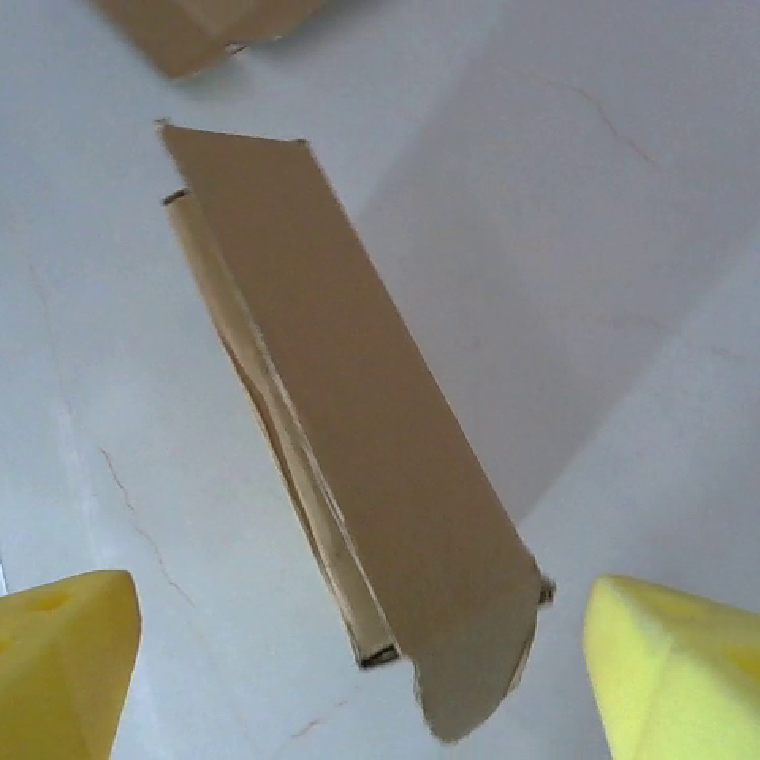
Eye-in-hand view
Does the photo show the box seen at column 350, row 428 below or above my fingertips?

above

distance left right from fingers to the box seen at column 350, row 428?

left: 0.3 cm

